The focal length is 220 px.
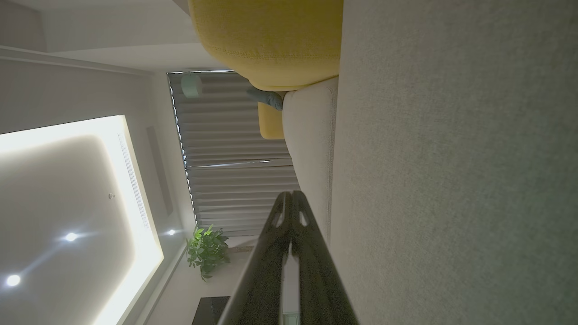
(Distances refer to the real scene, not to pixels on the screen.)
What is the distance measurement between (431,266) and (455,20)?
16.1cm

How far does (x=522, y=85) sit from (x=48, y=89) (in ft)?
9.422

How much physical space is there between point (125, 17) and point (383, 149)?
2132 mm

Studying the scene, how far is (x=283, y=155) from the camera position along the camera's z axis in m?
3.941

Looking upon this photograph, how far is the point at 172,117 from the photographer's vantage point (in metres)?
3.631

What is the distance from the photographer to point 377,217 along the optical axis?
0.758 feet

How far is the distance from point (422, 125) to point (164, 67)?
353.0 cm

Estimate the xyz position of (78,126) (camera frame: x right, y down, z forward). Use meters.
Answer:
(-2.028, -0.521, 2.070)

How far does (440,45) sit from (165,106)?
4.172 meters

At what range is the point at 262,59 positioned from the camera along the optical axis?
502 millimetres

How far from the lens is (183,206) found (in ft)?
13.726

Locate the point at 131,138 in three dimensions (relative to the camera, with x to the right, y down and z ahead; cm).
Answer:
(-211.8, -56.7, 293.9)

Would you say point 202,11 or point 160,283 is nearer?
point 202,11

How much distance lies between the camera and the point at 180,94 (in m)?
3.533

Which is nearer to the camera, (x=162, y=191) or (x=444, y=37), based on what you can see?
(x=444, y=37)

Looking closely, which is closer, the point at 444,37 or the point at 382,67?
the point at 444,37

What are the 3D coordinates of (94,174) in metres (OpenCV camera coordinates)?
(-2.049, -0.070, 2.286)

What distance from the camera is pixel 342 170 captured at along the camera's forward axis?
0.348 m

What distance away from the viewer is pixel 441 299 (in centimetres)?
15.2

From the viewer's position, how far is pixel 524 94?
0.095 metres

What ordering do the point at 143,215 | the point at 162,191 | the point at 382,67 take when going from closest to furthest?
the point at 382,67
the point at 143,215
the point at 162,191

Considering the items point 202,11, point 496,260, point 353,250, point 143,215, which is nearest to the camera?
point 496,260

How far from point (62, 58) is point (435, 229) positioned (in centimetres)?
292.2
